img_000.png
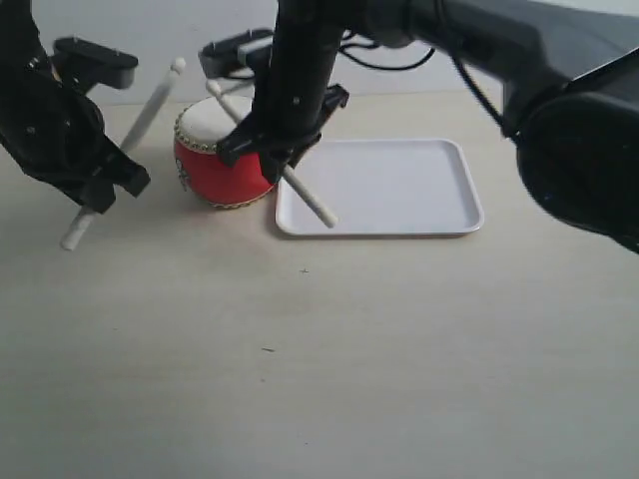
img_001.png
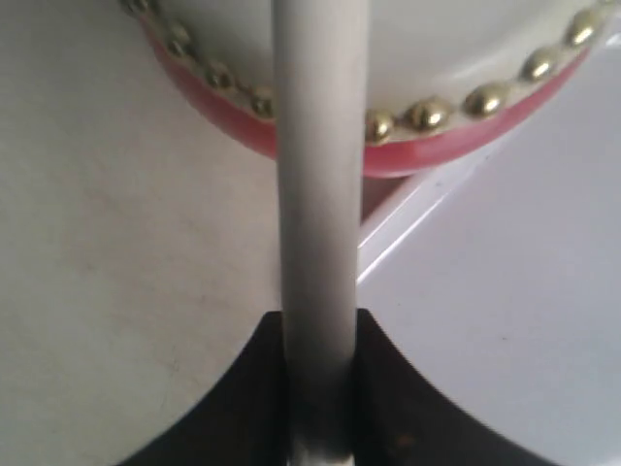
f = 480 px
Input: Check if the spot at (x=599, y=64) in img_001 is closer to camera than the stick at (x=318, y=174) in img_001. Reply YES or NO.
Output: NO
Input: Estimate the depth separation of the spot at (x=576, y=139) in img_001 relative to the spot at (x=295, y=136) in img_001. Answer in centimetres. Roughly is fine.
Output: 14cm
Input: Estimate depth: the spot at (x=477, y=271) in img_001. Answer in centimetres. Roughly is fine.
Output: 21cm
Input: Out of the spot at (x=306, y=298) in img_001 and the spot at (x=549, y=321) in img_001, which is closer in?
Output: The spot at (x=306, y=298) in img_001
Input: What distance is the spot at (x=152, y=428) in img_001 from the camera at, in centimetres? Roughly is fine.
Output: 22cm
